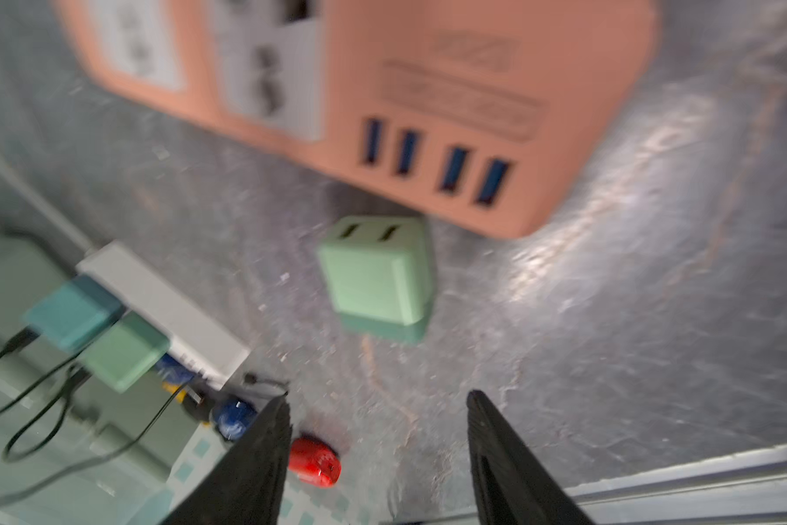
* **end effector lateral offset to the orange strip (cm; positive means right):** 0.9
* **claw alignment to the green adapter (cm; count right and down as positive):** [0.0, -2.9]
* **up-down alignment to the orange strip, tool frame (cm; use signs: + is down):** -8.9
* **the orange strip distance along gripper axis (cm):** 1.2
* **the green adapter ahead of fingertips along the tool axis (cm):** 3.6
